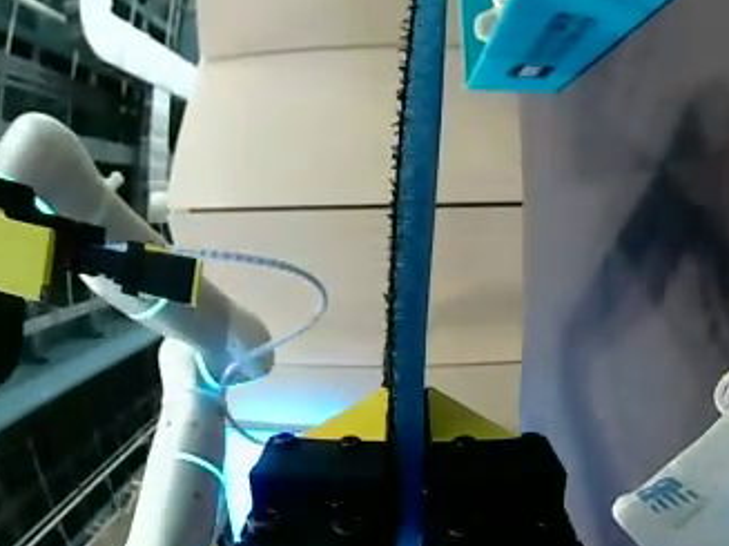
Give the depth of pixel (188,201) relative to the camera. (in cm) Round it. Looks like 167 cm.
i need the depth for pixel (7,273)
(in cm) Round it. Close to 18 cm.
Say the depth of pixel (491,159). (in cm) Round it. Somewhere near 162 cm.
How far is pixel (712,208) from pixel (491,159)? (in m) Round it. Close to 1.40 m.
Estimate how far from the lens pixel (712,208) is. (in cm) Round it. Roughly 29 cm.
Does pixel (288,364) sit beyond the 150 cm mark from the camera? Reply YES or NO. YES
